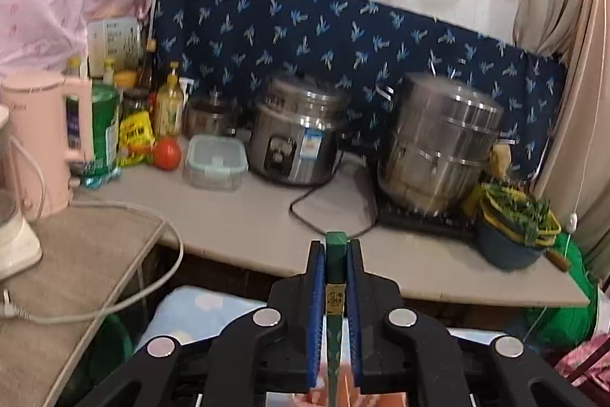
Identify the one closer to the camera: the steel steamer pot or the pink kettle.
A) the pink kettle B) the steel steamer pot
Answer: A
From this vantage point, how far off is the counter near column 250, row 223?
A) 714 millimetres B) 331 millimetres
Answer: A
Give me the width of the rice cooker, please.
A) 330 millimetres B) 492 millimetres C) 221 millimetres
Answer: C
